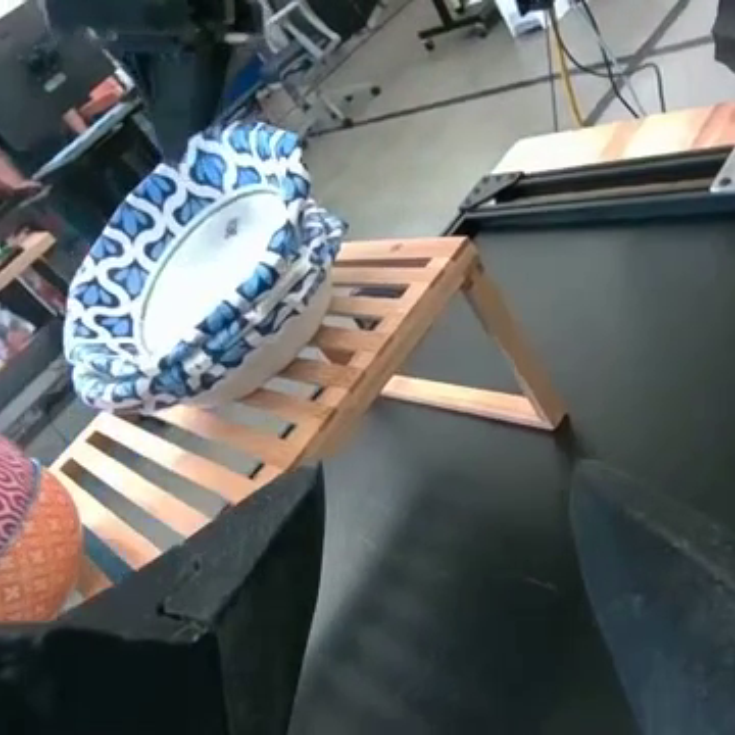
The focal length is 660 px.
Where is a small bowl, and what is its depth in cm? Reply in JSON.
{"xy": [201, 284], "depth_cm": 42.7}
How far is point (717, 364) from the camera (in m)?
0.45
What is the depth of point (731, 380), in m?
0.44
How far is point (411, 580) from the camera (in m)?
0.46
